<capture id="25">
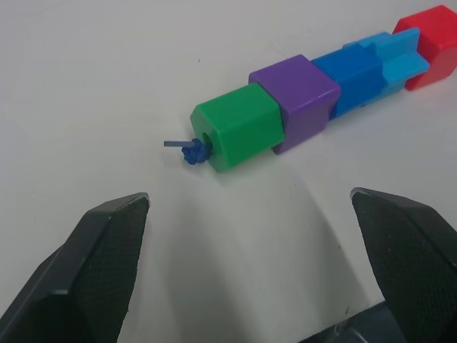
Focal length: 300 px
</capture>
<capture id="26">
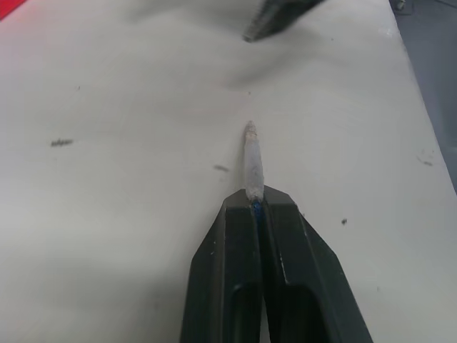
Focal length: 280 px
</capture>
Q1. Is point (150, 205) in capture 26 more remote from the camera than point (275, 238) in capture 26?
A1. yes

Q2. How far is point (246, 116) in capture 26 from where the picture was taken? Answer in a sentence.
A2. From where the picture was taken, point (246, 116) in capture 26 is about 12.5 centimetres away.

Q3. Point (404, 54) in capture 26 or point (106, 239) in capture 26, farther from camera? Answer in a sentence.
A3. Of point (404, 54) in capture 26 and point (106, 239) in capture 26, the camera is farther from point (404, 54) in capture 26.

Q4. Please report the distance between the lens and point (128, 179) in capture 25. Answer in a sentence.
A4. The range from the camera to point (128, 179) in capture 25 is 13.5 centimetres.

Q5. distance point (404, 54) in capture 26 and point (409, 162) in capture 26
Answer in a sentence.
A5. Measured point to point, point (404, 54) in capture 26 and point (409, 162) in capture 26 are 9.1 centimetres apart.

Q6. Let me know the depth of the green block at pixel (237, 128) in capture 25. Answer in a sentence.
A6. The camera is separated from the green block at pixel (237, 128) in capture 25 by 12.0 centimetres.

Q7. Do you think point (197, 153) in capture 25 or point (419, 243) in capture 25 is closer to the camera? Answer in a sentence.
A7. Measured from the camera, the closer of point (197, 153) in capture 25 and point (419, 243) in capture 25 is point (419, 243) in capture 25.

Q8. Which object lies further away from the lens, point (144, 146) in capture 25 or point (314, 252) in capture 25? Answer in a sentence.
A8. Comparing how far point (144, 146) in capture 25 and point (314, 252) in capture 25 are from the camera, the farther is point (144, 146) in capture 25.

